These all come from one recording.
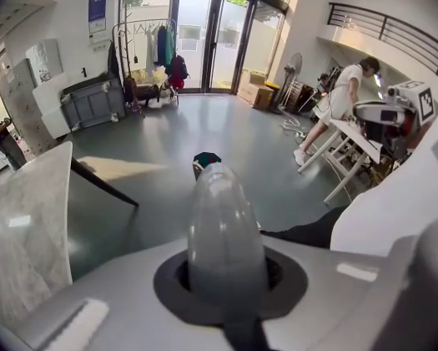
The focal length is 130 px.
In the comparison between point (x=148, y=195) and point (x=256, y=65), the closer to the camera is point (x=148, y=195).
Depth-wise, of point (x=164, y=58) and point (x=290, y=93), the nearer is point (x=164, y=58).
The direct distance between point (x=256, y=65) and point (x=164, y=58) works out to 2.2 m.
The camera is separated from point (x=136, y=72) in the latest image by 1.5 m.
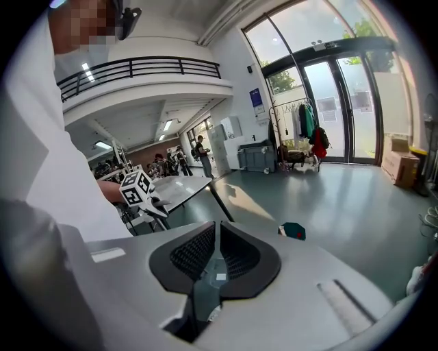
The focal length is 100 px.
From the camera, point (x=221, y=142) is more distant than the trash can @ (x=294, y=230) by 2.7 m.
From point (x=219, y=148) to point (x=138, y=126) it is 3.0 m.
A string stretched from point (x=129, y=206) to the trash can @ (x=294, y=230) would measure 1.0 m.
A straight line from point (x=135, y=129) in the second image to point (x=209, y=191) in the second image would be 3.5 m long.
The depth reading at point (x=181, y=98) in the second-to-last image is 2.3 m.
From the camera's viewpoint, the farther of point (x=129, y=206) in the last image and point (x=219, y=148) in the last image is point (x=219, y=148) in the last image.
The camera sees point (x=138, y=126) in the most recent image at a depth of 2.9 m.
